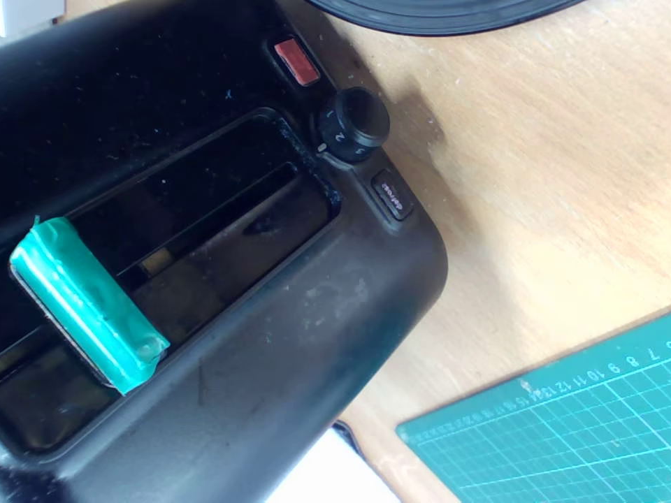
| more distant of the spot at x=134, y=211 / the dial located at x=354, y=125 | the dial located at x=354, y=125 |
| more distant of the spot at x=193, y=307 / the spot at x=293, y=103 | the spot at x=293, y=103 |
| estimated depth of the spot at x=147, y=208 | 19.7 cm |
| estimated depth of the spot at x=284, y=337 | 20.9 cm |
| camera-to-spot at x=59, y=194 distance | 18.1 cm |
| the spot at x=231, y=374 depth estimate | 19.2 cm |
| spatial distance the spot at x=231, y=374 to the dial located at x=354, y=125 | 12.4 cm |
